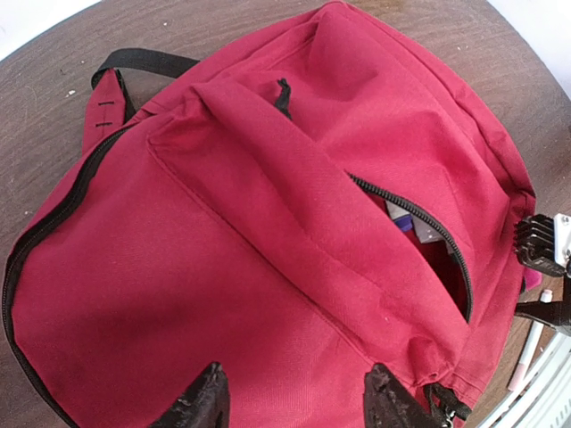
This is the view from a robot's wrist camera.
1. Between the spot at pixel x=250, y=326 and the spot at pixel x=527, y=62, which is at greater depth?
spot at pixel x=527, y=62
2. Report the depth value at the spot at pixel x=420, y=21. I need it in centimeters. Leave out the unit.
34.4
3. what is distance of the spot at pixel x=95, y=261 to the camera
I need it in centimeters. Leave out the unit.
13.1
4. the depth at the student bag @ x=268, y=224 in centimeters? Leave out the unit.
13.0
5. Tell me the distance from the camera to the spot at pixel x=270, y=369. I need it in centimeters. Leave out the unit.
14.0
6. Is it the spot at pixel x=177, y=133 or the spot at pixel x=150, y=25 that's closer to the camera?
spot at pixel x=177, y=133
